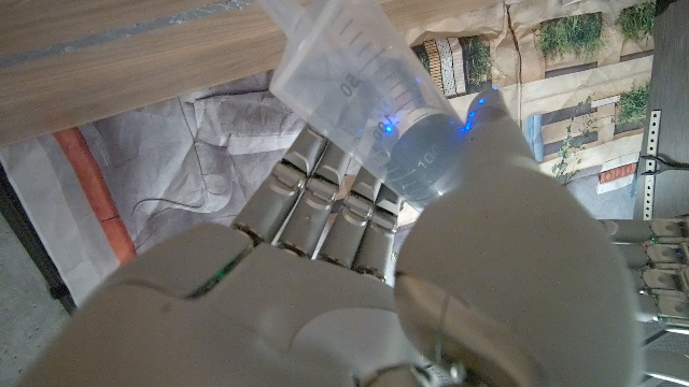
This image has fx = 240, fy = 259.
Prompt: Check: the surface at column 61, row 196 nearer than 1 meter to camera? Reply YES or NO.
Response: YES

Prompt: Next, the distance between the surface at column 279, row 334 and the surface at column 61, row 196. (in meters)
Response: Roughly 0.68 meters

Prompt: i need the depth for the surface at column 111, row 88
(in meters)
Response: Roughly 0.35 meters

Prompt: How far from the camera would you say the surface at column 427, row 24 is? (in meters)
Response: Roughly 0.54 meters

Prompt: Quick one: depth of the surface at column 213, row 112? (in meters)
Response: Roughly 0.49 meters

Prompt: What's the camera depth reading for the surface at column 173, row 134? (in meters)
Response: Roughly 0.49 meters

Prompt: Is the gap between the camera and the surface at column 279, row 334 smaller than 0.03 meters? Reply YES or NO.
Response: NO

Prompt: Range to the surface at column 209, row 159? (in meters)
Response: Roughly 0.51 meters

